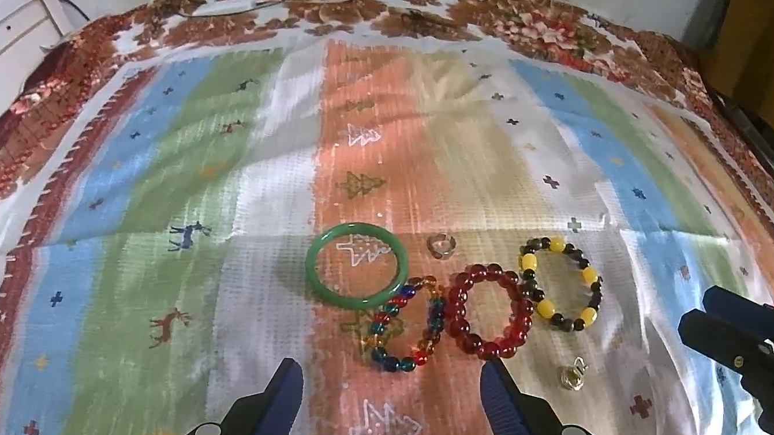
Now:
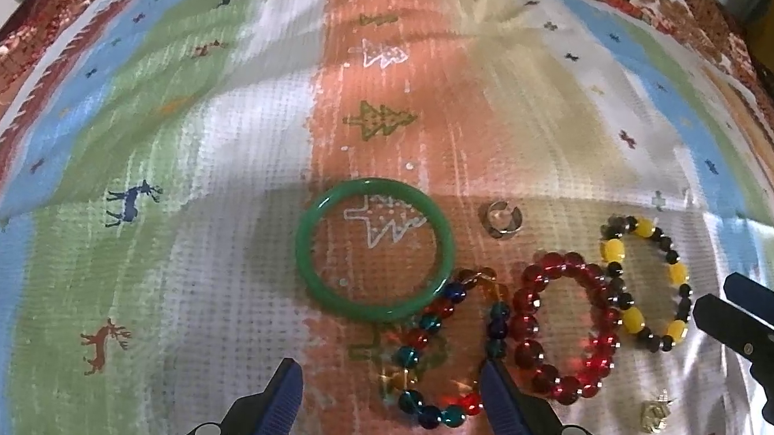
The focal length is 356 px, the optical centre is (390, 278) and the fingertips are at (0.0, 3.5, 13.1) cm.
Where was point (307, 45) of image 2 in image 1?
[308, 127]
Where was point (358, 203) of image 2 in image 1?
[345, 239]
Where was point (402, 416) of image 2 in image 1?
[373, 364]
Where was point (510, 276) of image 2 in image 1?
[448, 281]
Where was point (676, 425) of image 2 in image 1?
[598, 386]
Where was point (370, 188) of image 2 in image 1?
[353, 229]
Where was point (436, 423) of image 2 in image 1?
[396, 368]
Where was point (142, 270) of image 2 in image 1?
[200, 278]
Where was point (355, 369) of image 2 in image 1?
[344, 337]
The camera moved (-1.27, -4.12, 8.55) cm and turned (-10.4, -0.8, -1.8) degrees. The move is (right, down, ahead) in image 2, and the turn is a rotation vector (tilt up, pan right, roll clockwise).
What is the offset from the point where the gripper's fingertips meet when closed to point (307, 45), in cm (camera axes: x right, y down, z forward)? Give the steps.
In image 1: (308, 127)
Lens distortion: too large to triangulate
Estimated depth ~ 22.0 cm
Right of the camera ~ -6.3 cm
Down from the camera ~ -17.5 cm
From the fingertips = (right, down, depth) - fingertips = (-6.3, -17.5, 22.0) - (0.0, 3.5, 13.1) = (-6.3, -21.0, 8.9) cm
If I closed now, would that point be between the fingertips? no
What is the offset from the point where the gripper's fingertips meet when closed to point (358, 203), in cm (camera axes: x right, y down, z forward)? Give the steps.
In image 1: (345, 239)
Lens distortion: small
With the camera's turn undone = (345, 239) rotated by (10.4, 0.8, 1.8) degrees = (351, 170)
Disparity in y = 170 - 203 = -33 px
Pixels from centre = 170 - 278 = -108 px
Depth = (focal length * move down - pixels from centre * move ahead) / disparity = (356 * (-4.12) - (-108) * 8.55) / (-33) = (-1466.72 - (-923.4)) / (-33) = -543.32 / (-33) = 16.5 cm
Right of the camera = (x - centre x) * depth / focal length = (358 - 390) * 16.5 / 356 = -1.5 cm
Down from the camera = (y - centre y) * depth / focal length = (203 - 278) * 16.5 / 356 = -3.5 cm
From the fingertips = (right, down, depth) - fingertips = (-1.5, -3.5, 16.5) - (0.0, 3.5, 13.1) = (-1.5, -7.0, 3.4) cm
If I closed now, would that point be between the fingertips? no
